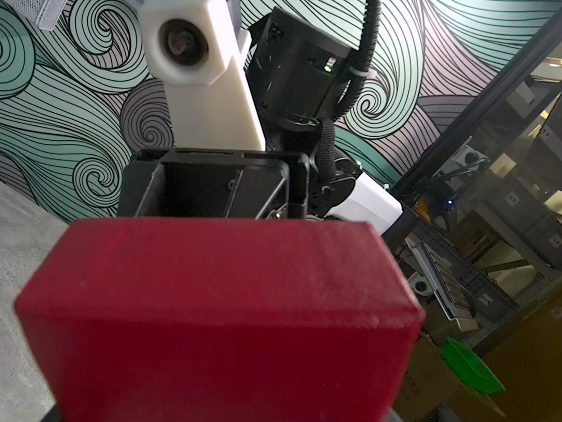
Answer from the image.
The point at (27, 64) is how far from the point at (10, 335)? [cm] 46.2 centimetres
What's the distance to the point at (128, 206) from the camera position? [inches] 5.8 inches
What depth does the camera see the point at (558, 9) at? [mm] 713 millimetres
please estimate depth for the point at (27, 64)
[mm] 569 millimetres
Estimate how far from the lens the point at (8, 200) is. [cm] 55.1 centimetres
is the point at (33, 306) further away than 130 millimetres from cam No
